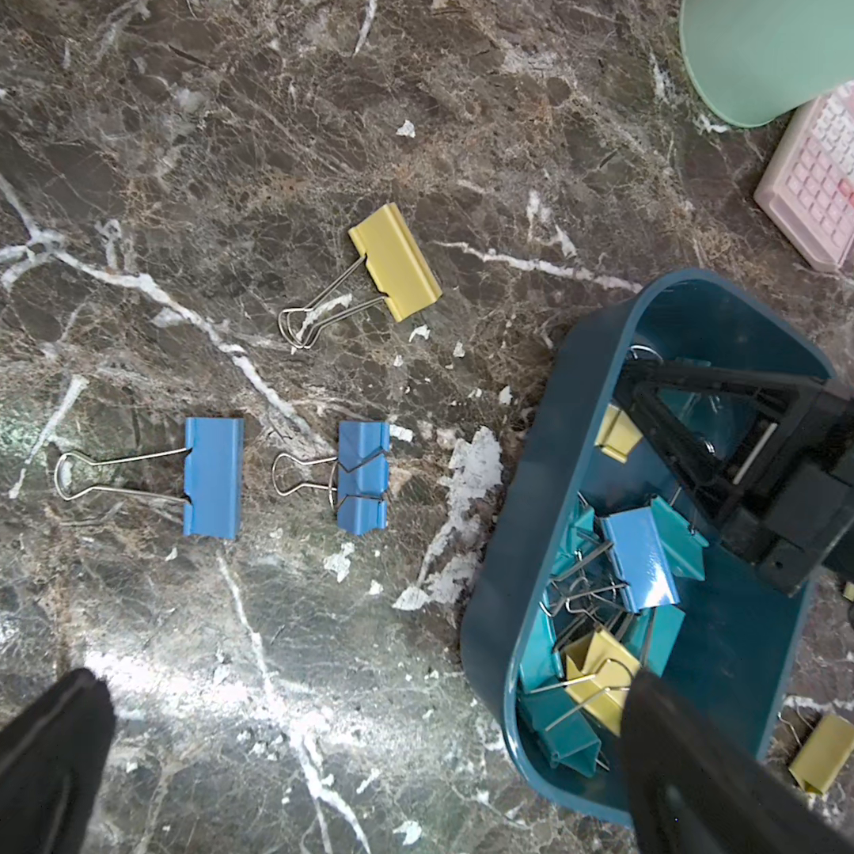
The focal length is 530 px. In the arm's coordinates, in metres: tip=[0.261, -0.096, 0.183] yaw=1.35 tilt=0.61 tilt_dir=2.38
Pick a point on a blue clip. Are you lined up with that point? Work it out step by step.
Blue clip: at (216, 435)
Spot straight below the gripper: (240, 526)
Error right in the picture ≈ -0.012 m
Error up in the picture ≈ 0.041 m
Picture right, in the arm's axes = (cos(yaw), sin(yaw)) = (cos(1.35), sin(1.35)) = (0.219, 0.976)
Picture up, in the arm's axes = (-sin(yaw), cos(yaw)) = (-0.976, 0.219)
Move = error right * picture right + error up * picture up = -0.012 * (0.219, 0.976) + 0.041 * (-0.976, 0.219) = (-0.043, -0.003) m
New position = tip + move = (0.261, -0.096) + (-0.043, -0.003) = (0.218, -0.099) m
Distance to move = sqrt((-0.043)^2 + (-0.003)^2) = 0.043 m
Lined up (within 0.02 m)? 0.043 >= 0.02, so no
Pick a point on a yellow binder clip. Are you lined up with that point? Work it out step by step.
Yellow binder clip: at (390, 257)
Spot straight below the gripper: (240, 526)
Error right in the picture ≈ 0.071 m
Error up in the picture ≈ 0.123 m
Picture right, in the arm's axes = (cos(yaw), sin(yaw)) = (cos(1.35), sin(1.35)) = (0.219, 0.976)
Picture up, in the arm's axes = (-sin(yaw), cos(yaw)) = (-0.976, 0.219)
Move = error right * picture right + error up * picture up = 0.071 * (0.219, 0.976) + 0.123 * (-0.976, 0.219) = (-0.104, 0.096) m
New position = tip + move = (0.261, -0.096) + (-0.104, 0.096) = (0.157, 0.000) m
Distance to move = sqrt((-0.104)^2 + 0.096^2) = 0.142 m
Lined up (within 0.02 m)? 0.142 >= 0.02, so no
